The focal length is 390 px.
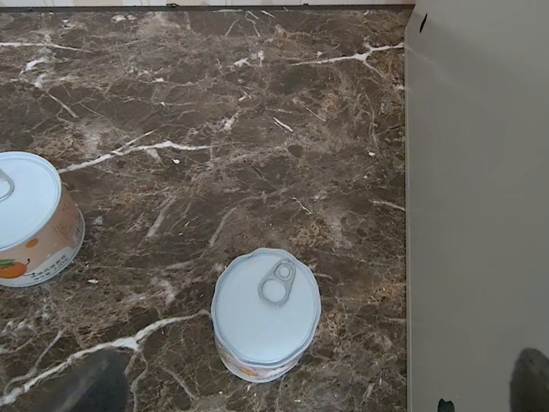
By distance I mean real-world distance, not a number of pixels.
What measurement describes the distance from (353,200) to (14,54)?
1.280 feet

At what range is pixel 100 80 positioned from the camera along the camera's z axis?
0.430 m

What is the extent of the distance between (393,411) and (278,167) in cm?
22.2

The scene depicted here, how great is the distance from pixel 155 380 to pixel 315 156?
233 mm

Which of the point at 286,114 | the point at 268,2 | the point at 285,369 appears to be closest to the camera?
the point at 285,369

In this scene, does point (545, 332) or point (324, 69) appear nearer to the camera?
point (545, 332)

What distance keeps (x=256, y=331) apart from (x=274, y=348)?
1.5 centimetres

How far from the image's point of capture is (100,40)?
45.6 centimetres

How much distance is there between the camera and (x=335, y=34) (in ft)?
1.667

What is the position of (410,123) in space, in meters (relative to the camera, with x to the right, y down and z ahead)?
(0.158, -0.089, 0.427)

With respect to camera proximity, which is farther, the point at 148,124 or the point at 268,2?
the point at 268,2

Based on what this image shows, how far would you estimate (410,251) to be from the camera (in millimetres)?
363

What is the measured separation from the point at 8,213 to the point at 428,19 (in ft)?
1.446

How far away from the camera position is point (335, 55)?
488 millimetres

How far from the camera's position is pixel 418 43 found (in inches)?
17.47

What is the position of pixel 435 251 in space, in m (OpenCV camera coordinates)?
(0.131, 0.033, 0.308)

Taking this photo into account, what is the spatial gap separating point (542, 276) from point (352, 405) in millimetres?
182

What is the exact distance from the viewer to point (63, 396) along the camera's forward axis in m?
0.087

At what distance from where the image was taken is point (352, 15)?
531mm

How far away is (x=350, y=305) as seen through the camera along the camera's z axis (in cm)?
34.6

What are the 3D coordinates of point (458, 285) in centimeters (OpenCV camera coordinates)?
(12.7, 5.0, 26.3)

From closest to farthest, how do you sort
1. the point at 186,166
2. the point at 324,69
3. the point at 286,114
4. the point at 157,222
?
the point at 157,222 < the point at 186,166 < the point at 286,114 < the point at 324,69

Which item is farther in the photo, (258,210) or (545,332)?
(258,210)
